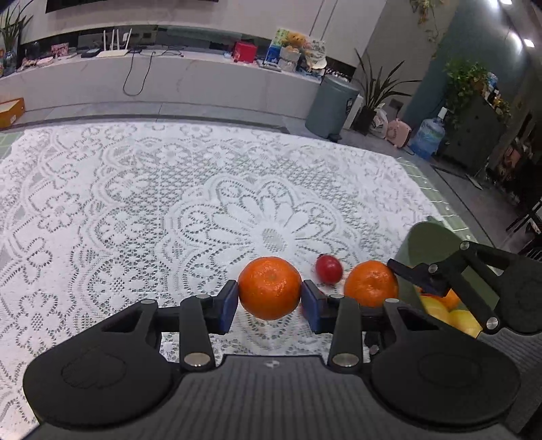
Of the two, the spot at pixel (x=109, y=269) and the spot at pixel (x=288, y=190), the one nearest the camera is the spot at pixel (x=109, y=269).
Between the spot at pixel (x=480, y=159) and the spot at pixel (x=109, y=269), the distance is 389.7 cm.
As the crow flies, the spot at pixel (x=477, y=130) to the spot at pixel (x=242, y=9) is 279.6 cm.
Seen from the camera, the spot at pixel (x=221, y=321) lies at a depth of 10.1 cm.
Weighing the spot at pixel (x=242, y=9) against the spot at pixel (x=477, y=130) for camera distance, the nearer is the spot at pixel (x=242, y=9).
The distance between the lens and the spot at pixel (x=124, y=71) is 111.8 cm.
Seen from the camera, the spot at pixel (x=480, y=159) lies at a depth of 249.4 cm.
